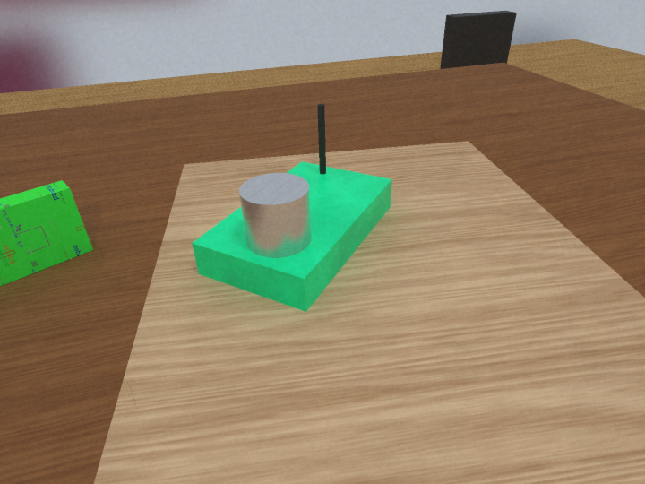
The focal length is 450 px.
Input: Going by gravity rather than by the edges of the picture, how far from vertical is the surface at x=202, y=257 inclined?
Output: About 0°.
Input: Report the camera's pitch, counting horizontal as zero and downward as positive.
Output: About 34°.
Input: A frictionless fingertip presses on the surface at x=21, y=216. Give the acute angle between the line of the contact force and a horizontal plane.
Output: About 0°.
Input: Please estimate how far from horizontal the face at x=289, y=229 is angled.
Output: About 90°.
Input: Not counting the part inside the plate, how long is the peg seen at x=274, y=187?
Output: About 3.9 centimeters.
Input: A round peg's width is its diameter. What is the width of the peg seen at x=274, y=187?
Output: About 4.5 centimeters.
